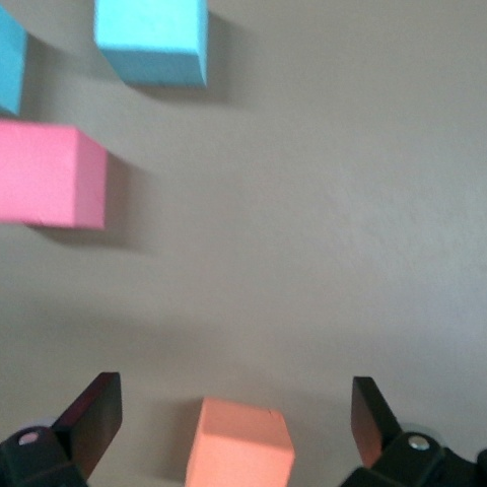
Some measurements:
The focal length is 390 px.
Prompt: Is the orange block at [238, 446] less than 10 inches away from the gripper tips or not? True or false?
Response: true

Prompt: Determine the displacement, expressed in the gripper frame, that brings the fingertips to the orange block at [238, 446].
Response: left 0.2 inches; down 2.8 inches; forward 3.1 inches

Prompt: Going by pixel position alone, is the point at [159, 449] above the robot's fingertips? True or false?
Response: false

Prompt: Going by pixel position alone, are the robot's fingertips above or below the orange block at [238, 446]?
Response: above

